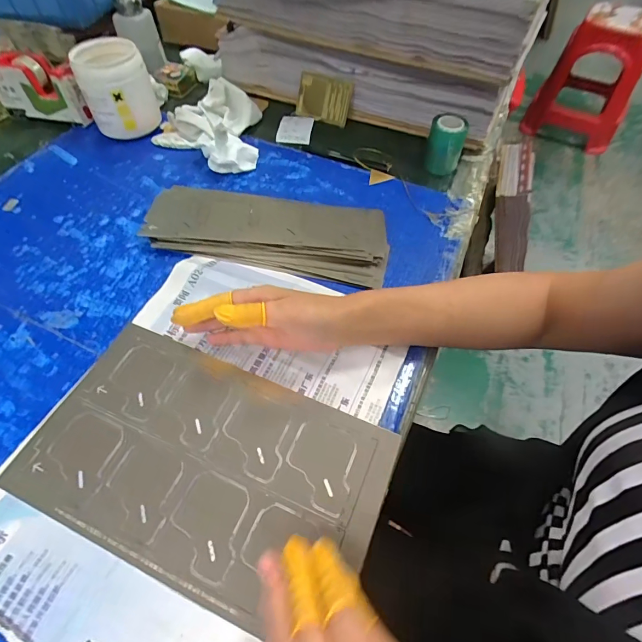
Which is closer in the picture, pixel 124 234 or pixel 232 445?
pixel 232 445

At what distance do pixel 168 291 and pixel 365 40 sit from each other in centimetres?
42.3

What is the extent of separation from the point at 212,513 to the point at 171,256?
0.29 m

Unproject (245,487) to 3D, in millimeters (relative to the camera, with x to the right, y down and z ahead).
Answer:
(-63, 138, 328)

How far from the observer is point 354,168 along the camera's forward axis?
0.57 metres

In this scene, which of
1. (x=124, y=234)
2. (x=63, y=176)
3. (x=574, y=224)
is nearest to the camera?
(x=124, y=234)

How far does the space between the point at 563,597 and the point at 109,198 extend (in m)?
0.60

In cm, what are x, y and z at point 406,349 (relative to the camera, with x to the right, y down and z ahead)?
(8.6, 2.8, 39.5)

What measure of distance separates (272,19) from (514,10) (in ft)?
1.05

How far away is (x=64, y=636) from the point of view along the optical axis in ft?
0.89

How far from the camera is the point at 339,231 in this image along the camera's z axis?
47.7 centimetres

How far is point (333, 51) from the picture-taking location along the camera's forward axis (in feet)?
1.84

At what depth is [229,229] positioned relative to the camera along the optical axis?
47.3 cm

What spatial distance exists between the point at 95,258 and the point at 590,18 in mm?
2082

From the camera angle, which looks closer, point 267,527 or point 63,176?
point 267,527

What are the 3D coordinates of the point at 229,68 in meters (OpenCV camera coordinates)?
(-0.150, -0.412, 0.643)

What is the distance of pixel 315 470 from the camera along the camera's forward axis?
0.34 m

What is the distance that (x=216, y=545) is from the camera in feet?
1.00

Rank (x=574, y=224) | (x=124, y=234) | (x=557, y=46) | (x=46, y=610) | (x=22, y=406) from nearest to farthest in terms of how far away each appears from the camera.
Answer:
(x=46, y=610)
(x=22, y=406)
(x=124, y=234)
(x=574, y=224)
(x=557, y=46)

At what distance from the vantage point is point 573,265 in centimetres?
149.1

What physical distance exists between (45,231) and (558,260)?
5.218 feet

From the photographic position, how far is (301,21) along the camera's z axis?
0.55 m
